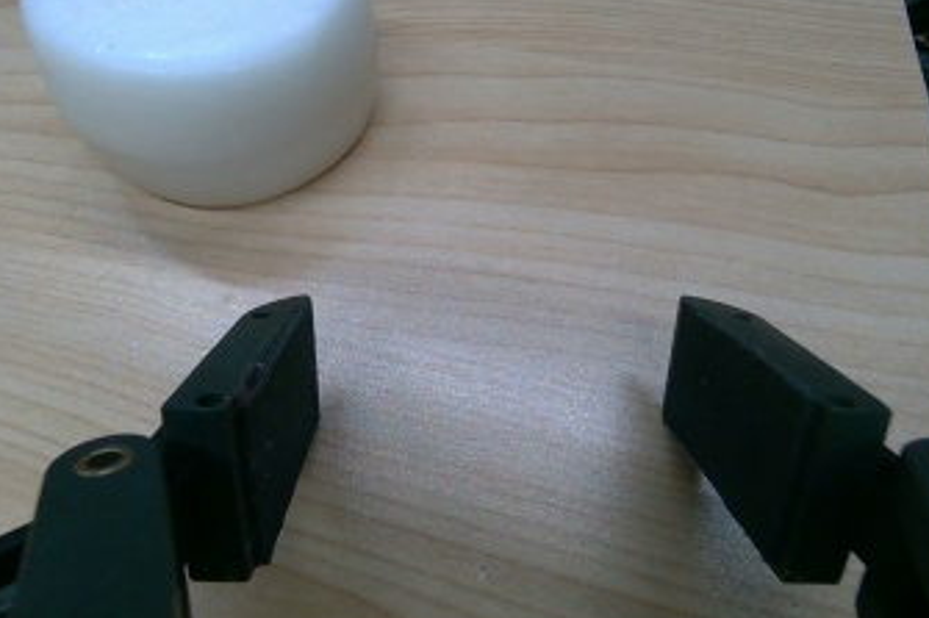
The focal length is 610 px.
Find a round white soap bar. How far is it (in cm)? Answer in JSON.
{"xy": [209, 78], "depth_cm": 10.0}
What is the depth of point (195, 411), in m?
0.06
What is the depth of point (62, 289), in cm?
11.9
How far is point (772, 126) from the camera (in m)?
0.14
